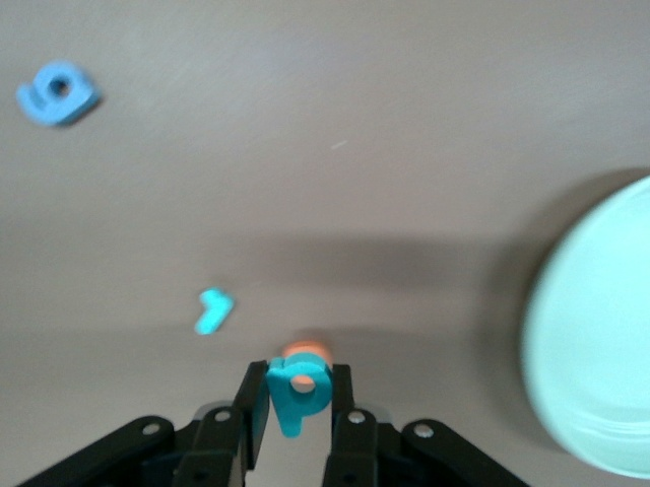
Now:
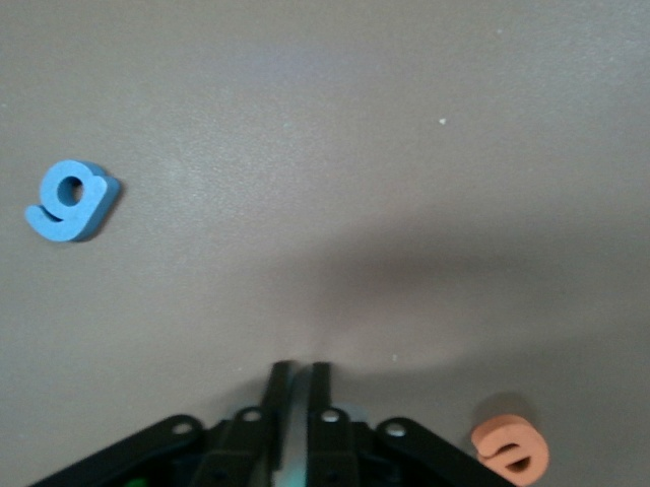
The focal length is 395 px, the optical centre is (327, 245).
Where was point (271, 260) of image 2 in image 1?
[198, 191]
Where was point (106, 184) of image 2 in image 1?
[90, 92]
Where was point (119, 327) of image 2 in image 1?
[68, 200]
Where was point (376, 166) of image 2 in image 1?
[290, 154]
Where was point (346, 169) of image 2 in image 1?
[270, 149]
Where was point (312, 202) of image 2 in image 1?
[239, 162]
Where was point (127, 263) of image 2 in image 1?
[89, 156]
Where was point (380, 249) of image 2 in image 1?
[274, 210]
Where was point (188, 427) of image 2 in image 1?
on the gripper
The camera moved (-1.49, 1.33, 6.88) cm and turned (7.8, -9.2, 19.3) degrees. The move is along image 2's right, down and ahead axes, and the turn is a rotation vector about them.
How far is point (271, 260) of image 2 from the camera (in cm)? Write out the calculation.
Match in image 1: (198, 191)
Lens distortion: small
Without the rotation = (198, 191) rotated by (-7.8, 9.2, -19.3) degrees = (263, 279)
Parallax in y = 279 - 260 = 19 px
Pixels from centre = 279 - 245 = 34 px
Depth = (focal length · move down - pixels from centre · move ahead) / parallax = (395 · 1.33 - 34 · 6.88) / 19 = (525.35 - 233.92) / 19 = 291.43 / 19 = 15.3 cm
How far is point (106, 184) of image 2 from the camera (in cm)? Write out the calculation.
Match in image 1: (90, 92)
Lens distortion: small
Without the rotation = (90, 92) rotated by (-7.8, 9.2, -19.3) degrees = (150, 226)
Parallax in x = 150 - 106 = 44 px
Pixels from centre = 150 - 327 = -177 px
Depth = (focal length · move right - pixels from centre · move ahead) / parallax = (395 · (-1.49) - (-177) · 6.88) / 44 = (-588.55 - (-1217.76)) / 44 = 629.21 / 44 = 14.3 cm
